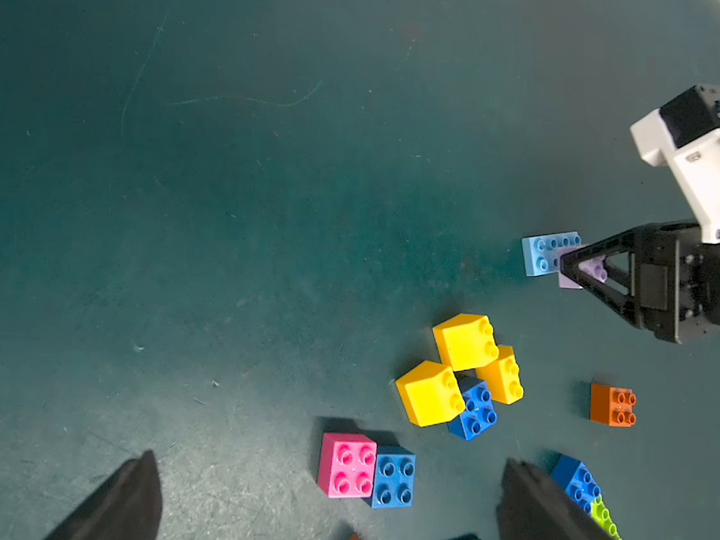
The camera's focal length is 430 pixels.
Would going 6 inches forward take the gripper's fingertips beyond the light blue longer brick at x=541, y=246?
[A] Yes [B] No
B

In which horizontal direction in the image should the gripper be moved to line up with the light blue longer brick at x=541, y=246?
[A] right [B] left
A

